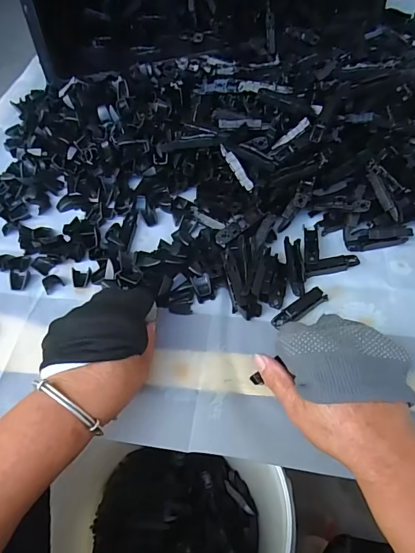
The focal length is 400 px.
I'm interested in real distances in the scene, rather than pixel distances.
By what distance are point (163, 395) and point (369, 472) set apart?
16.9 centimetres

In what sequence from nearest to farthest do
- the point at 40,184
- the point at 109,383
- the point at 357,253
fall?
the point at 109,383, the point at 357,253, the point at 40,184

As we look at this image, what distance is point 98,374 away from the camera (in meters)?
0.299

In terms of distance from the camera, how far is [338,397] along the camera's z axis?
289 mm

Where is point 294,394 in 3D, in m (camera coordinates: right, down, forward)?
(0.068, 0.092, 0.313)

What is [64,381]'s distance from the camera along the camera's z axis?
297 millimetres

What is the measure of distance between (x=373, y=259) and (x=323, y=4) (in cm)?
54.6

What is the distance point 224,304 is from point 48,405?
7.39 inches

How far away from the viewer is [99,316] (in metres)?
0.327

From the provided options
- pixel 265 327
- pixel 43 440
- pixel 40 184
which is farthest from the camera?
pixel 40 184

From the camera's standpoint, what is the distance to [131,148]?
19.74 inches

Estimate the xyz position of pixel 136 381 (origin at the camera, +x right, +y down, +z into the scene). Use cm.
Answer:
(-5.8, 8.5, 32.6)

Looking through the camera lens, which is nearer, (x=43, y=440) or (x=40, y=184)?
(x=43, y=440)

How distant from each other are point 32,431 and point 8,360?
132 mm

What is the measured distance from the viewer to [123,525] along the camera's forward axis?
0.612 m

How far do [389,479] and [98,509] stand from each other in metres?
0.522

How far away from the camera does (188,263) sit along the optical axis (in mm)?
418

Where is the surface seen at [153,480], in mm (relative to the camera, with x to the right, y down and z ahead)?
(-87, 329, 648)

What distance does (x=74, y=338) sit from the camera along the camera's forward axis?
1.032 feet

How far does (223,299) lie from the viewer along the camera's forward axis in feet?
1.329

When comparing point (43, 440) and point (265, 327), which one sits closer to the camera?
point (43, 440)

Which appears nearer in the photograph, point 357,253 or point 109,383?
point 109,383

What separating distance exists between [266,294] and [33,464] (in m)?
0.241
